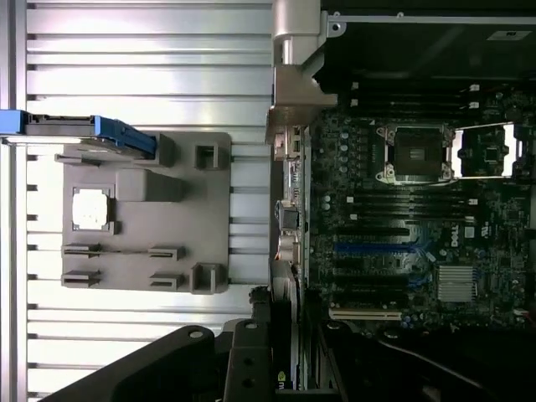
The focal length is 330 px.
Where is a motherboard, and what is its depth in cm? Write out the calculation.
Location: (421, 232)
Edges: (420, 327), (422, 117)
Size in pixels = √((422 - 420)² + (327 - 117)²) = 210 px
Physical size ≈ 26.0 cm
Depth = focal length · physical size / size in pixels = 330 · 26.0 / 210 = 40.9 cm
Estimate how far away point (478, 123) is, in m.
0.40
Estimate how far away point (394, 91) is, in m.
0.40
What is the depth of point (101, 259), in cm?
42.6
